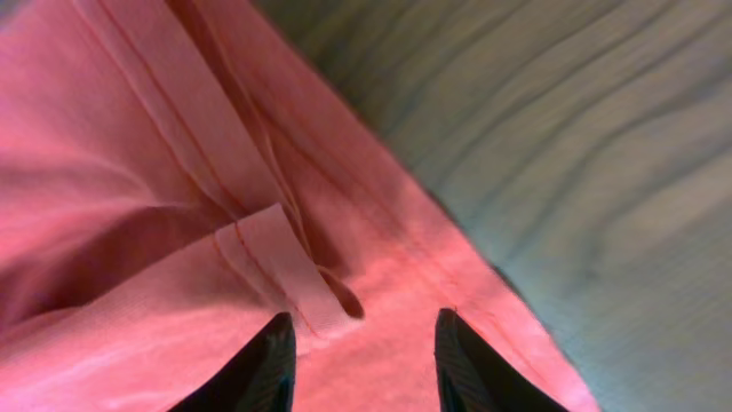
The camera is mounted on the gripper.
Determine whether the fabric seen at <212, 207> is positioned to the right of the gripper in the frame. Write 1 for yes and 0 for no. 0
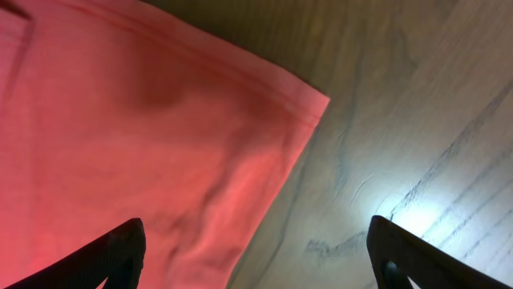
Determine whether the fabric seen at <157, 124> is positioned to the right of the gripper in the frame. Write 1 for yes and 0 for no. 0
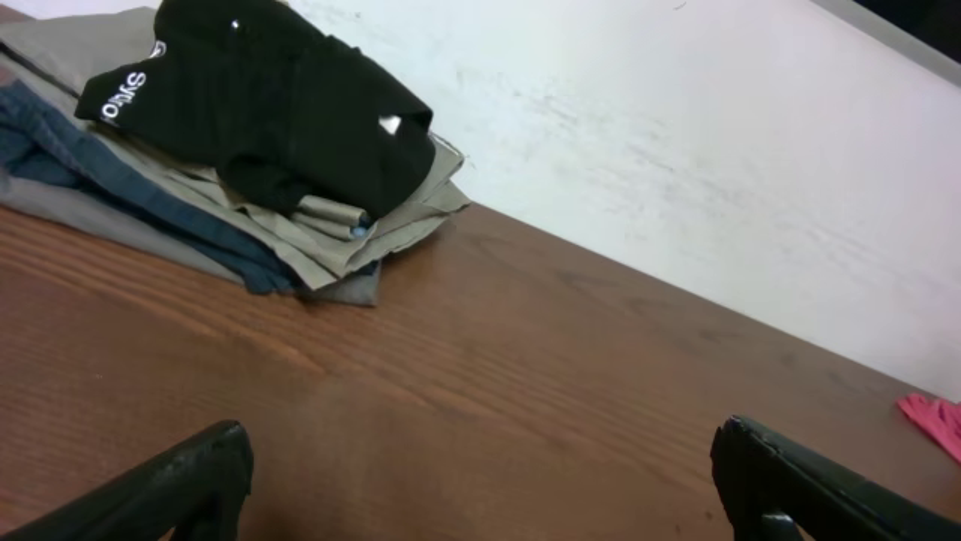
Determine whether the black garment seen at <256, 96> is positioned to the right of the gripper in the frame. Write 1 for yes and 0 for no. 0
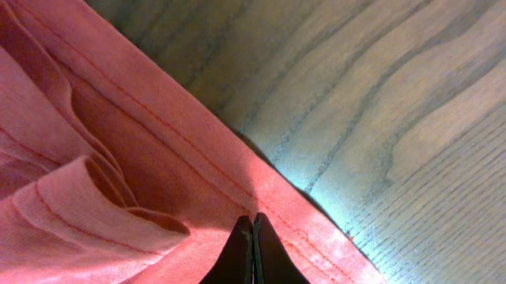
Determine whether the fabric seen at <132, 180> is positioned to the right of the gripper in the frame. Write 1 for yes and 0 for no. 0
